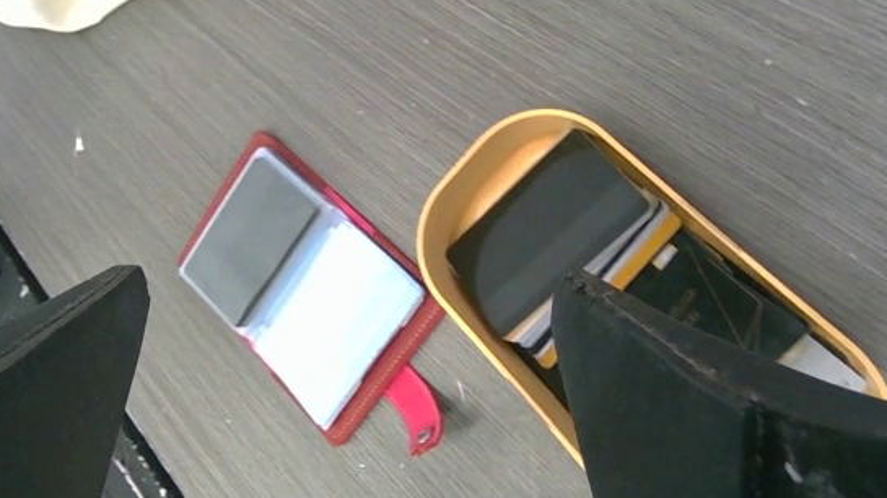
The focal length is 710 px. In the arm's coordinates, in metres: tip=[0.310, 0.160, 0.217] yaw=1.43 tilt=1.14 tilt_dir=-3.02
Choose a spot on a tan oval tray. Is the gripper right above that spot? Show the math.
Tan oval tray: pixel (511, 147)
Going straight down, the gripper lands at: (566, 311)
Error right in the picture: about -0.013 m
Error up in the picture: about 0.074 m
Picture right, in the arm's axes = (cos(yaw), sin(yaw)) = (cos(1.43), sin(1.43)) = (0.140, 0.990)
Picture up, in the arm's axes = (-sin(yaw), cos(yaw)) = (-0.990, 0.140)
Move = error right * picture right + error up * picture up = -0.013 * (0.140, 0.990) + 0.074 * (-0.990, 0.140) = (-0.075, -0.003) m
Target = tip + move = (0.310, 0.160) + (-0.075, -0.003) = (0.235, 0.157) m
Length of the move = sqrt((-0.075)^2 + (-0.003)^2) = 0.075 m
Lined up (within 0.02 m)? 0.075 >= 0.02, so no
